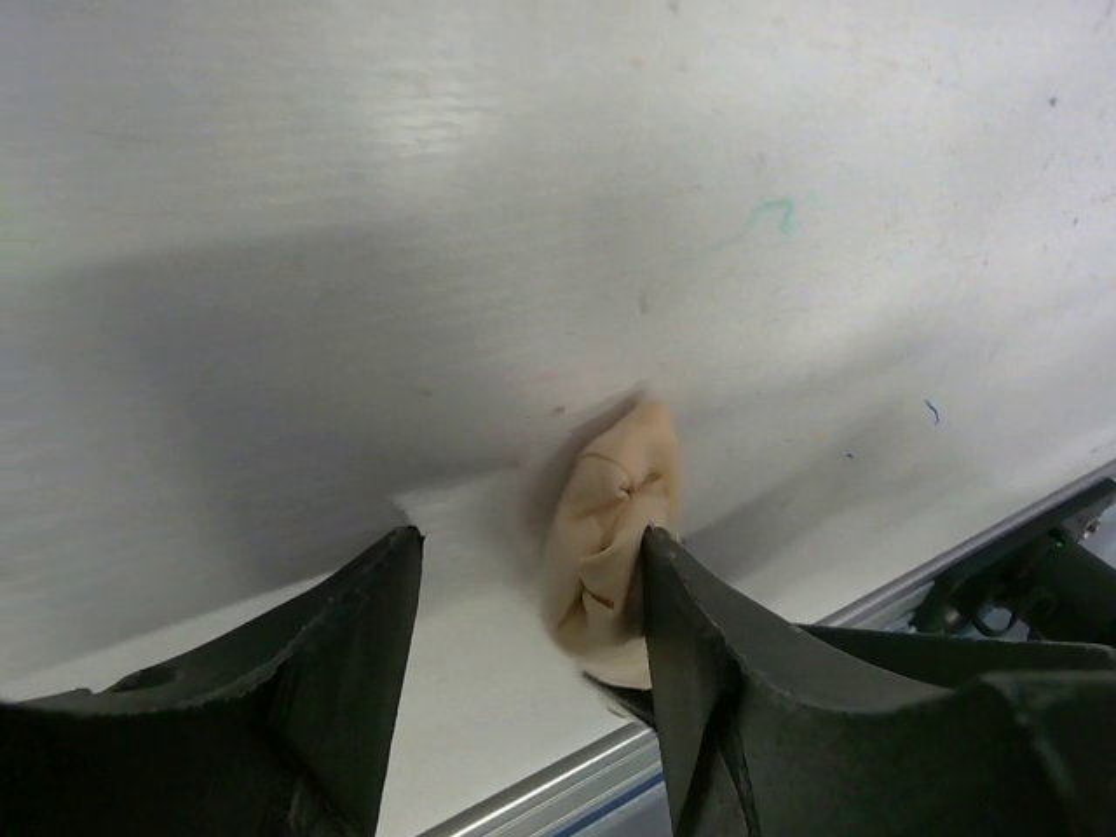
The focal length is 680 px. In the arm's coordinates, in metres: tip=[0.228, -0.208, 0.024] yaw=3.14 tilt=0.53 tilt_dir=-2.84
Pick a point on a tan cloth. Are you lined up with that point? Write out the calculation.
Tan cloth: pixel (621, 489)
Where the gripper would land: (501, 491)
Gap right in the picture ≈ 0.023 m
Gap up in the picture ≈ 0.002 m
Picture right, in the arm's axes = (cos(yaw), sin(yaw)) = (cos(3.14), sin(3.14)) = (-1.000, 0.002)
Picture up, in the arm's axes = (-sin(yaw), cos(yaw)) = (-0.002, -1.000)
Move = gap right × picture right + gap up × picture up = 0.023 × (-1.000, 0.002) + 0.002 × (-0.002, -1.000) = (-0.023, -0.002) m
Goal = tip + move = (0.228, -0.208) + (-0.023, -0.002) = (0.205, -0.210) m
Distance to move = √((-0.023)² + (-0.002)²) = 0.023 m
Lined up (within 0.02 m)? 0.023 ≥ 0.02, so no
